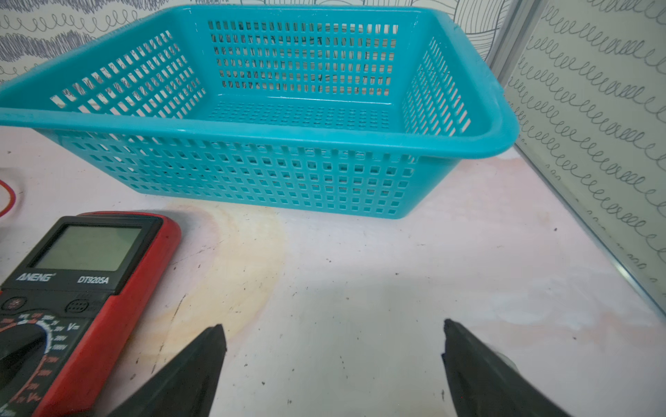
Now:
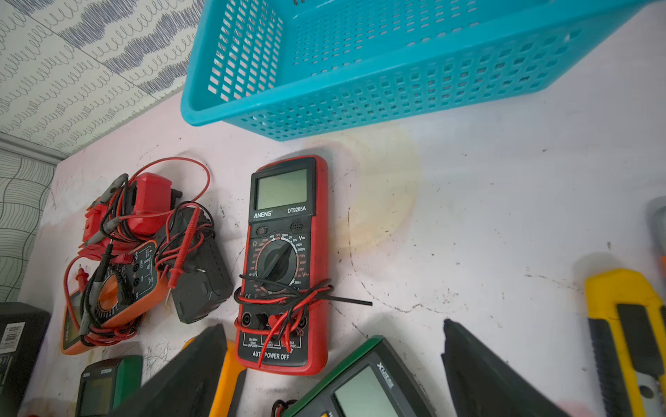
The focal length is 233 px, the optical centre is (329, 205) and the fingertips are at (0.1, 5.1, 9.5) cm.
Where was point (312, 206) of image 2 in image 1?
[120, 280]
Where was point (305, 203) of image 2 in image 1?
[112, 274]
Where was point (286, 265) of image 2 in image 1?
[12, 375]
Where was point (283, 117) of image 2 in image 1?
[147, 162]
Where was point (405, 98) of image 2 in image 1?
[291, 187]
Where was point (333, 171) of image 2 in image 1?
[187, 244]
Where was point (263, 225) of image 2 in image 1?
[23, 294]
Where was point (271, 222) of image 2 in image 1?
[40, 292]
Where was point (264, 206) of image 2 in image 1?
[47, 265]
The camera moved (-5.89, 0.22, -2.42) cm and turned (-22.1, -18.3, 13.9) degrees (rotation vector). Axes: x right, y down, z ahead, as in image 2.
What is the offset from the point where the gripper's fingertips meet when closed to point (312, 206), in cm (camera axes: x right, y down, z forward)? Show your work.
Same point in image 1: (120, 280)
Lens distortion: small
Without the rotation = (120, 280) rotated by (22.1, 18.3, -13.9) degrees = (244, 212)
Shift in x = 244 − 312 = -68 px
Pixels from centre = 244 − 329 = -85 px
Depth = (focal length × move right − pixels from centre × move ahead) / shift = (233 × (-5.89) − (-85) × (-2.42)) / (-68) = (-1372.37 − 205.7) / (-68) = -1578.07 / (-68) = 23.2 cm
Right of the camera = (x − centre x) × depth / focal length = (312 − 329) × 23.2 / 233 = -1.7 cm
Down from the camera = (y − centre y) × depth / focal length = (206 − 205) × 23.2 / 233 = 0.1 cm
Offset = (right, down, depth) − fingertips = (-1.7, 0.1, 23.2) − (0.1, 5.1, 9.5) = (-1.8, -5.0, 13.7) cm
Between the fingers? no
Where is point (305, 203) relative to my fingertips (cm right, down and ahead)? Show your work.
Same point in image 1: (112, 274)
Lens distortion: small
Without the rotation = (112, 274) rotated by (22.1, 18.3, -13.9) degrees = (237, 209)
Shift in x = 237 − 305 = -68 px
Pixels from centre = 237 − 329 = -92 px
Depth = (focal length × move right − pixels from centre × move ahead) / shift = (233 × (-5.89) − (-92) × (-2.42)) / (-68) = (-1372.37 − 222.64) / (-68) = -1595.01 / (-68) = 23.5 cm
Right of the camera = (x − centre x) × depth / focal length = (305 − 329) × 23.5 / 233 = -2.4 cm
Down from the camera = (y − centre y) × depth / focal length = (203 − 205) × 23.5 / 233 = -0.2 cm
Offset = (right, down, depth) − fingertips = (-2.4, -0.2, 23.5) − (0.1, 5.1, 9.5) = (-2.5, -5.3, 14.0) cm
Between the fingers? no
